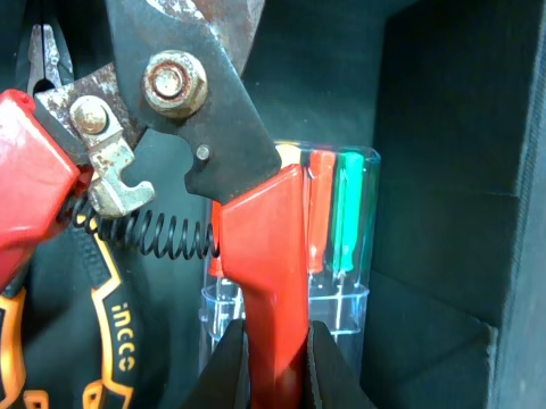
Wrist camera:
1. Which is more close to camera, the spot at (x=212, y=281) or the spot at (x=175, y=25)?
The spot at (x=175, y=25)
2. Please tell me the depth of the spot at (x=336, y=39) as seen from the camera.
17 cm
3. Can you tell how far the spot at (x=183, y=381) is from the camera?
16 cm
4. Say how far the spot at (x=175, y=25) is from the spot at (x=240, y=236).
4 cm
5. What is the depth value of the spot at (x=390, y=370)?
16 cm
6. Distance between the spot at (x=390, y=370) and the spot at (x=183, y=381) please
9 cm
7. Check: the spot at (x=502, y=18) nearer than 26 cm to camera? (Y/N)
Y
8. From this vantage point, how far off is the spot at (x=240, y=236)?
8 cm
